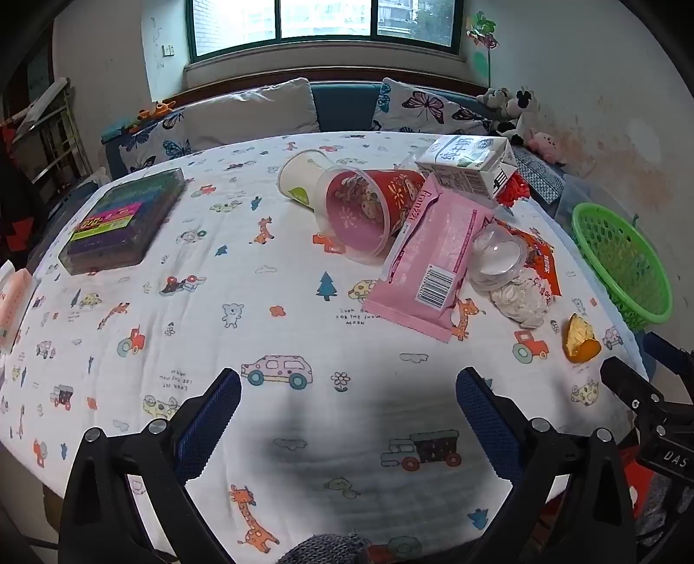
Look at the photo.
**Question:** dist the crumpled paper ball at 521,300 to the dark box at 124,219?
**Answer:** About 0.476m.

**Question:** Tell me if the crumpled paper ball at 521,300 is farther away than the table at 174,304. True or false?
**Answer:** False.

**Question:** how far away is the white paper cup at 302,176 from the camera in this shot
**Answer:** About 0.282m.

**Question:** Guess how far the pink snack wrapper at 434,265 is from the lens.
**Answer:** About 0.199m.

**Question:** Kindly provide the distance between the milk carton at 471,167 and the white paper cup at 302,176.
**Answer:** About 0.184m.

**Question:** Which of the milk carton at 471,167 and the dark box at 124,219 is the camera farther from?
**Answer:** The dark box.

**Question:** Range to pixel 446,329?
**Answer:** About 0.208m.

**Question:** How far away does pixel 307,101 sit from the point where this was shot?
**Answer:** About 0.953m.

